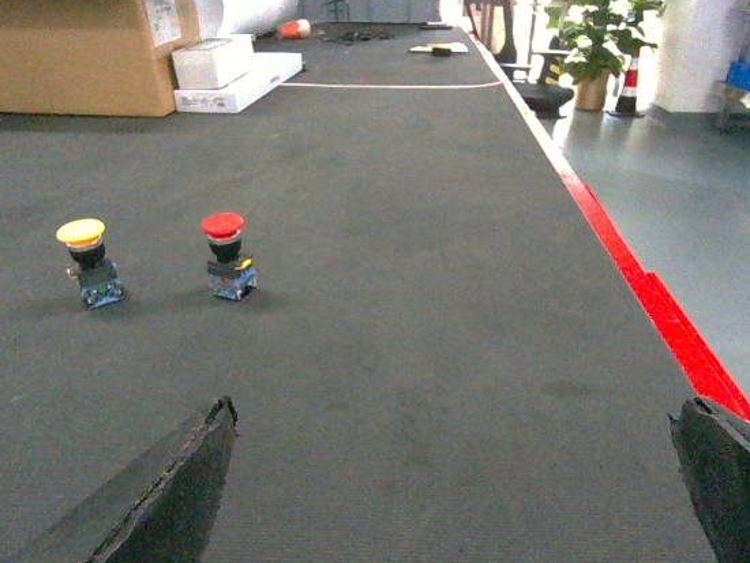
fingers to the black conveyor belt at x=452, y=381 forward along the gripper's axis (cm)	26.8
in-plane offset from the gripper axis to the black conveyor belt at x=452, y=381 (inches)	1.1 to the right; 8.4 down
